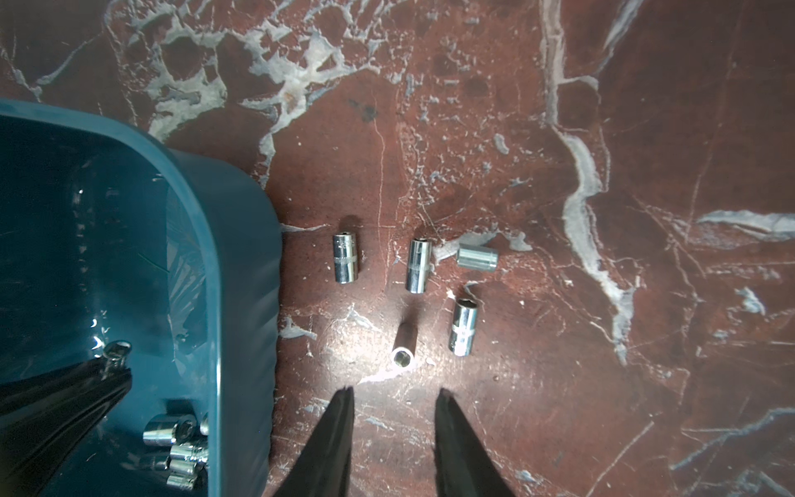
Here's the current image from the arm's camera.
approach-axis distance from the gripper tips to the held socket near x=116, y=351 ... 0.056 m.
the held socket near x=116, y=351 lateral displacement from the fingertips ... 0.162 m left.
